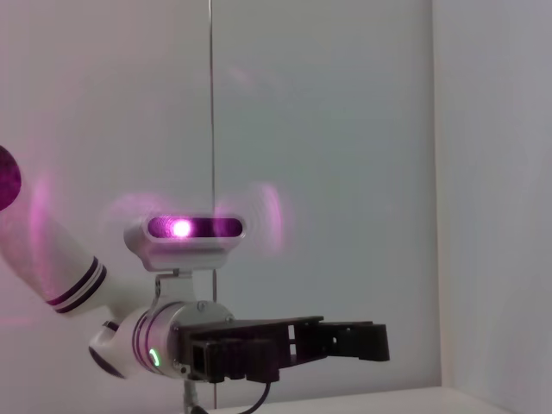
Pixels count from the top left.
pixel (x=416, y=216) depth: 92.0 cm.
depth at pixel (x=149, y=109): 77.8 cm.
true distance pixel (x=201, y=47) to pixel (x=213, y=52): 1.9 cm.
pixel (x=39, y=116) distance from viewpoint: 73.5 cm.
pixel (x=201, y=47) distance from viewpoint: 80.4 cm.
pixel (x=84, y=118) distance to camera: 75.2 cm.
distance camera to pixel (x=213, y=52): 80.8 cm.
